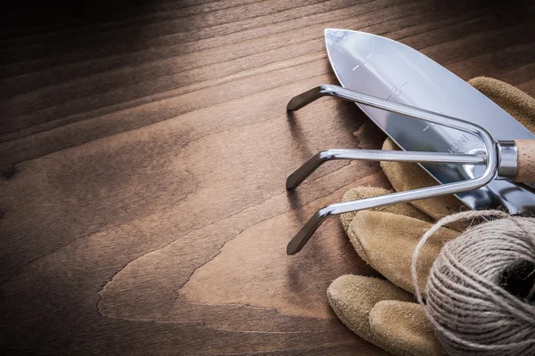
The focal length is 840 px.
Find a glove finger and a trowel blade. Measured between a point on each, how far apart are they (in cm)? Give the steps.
Glove finger: at (396, 245), depth ≈ 45.3 cm
Trowel blade: at (429, 94), depth ≈ 48.3 cm
Difference in the image plane ≈ 8.8 cm
Depth difference = 48.3 − 45.3 = 3.0 cm
Distance = √(difference in the image plane² + depth difference²) = √(8.8² + 3.0²) = 9.3 cm
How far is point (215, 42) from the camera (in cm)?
49.3
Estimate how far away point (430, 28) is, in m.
0.520
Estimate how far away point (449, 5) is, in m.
0.529
